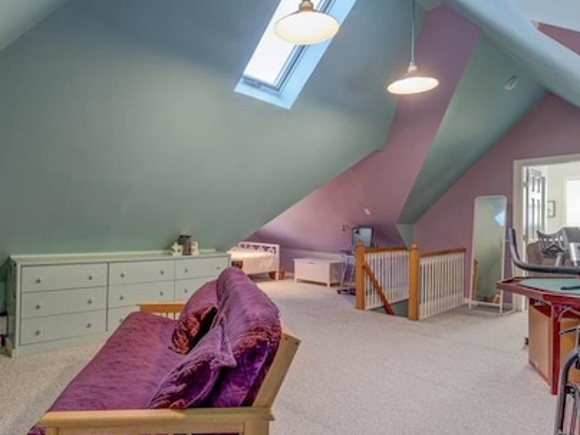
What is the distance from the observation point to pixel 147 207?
391 cm

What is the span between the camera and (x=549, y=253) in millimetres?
2092

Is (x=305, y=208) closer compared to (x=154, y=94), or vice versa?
(x=154, y=94)

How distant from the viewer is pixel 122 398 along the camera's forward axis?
142cm

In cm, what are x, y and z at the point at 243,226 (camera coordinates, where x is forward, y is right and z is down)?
(531, -68, 13)

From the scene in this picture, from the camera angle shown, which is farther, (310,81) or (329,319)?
(329,319)

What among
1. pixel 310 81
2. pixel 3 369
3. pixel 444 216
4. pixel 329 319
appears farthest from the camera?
pixel 444 216

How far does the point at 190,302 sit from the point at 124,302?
1.71 meters

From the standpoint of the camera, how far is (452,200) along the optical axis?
6.66 metres

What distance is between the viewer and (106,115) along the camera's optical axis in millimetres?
2899

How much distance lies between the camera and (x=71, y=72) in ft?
8.30

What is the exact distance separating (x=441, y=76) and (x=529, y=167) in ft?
7.70

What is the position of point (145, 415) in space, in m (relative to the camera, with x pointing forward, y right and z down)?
(1.16, -0.47, 0.65)

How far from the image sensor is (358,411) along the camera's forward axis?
248 cm

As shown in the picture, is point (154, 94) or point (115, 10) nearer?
point (115, 10)

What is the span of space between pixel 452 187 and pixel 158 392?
20.6 ft

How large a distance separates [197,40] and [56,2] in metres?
1.04

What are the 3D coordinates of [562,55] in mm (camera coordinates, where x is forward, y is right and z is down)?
(3067, 1890, -1131)

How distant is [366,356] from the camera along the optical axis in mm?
3566

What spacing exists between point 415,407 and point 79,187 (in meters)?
3.17

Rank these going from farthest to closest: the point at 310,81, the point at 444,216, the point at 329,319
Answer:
the point at 444,216
the point at 329,319
the point at 310,81

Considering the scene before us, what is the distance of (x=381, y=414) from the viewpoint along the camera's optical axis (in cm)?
247

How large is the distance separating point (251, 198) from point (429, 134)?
2.41 m
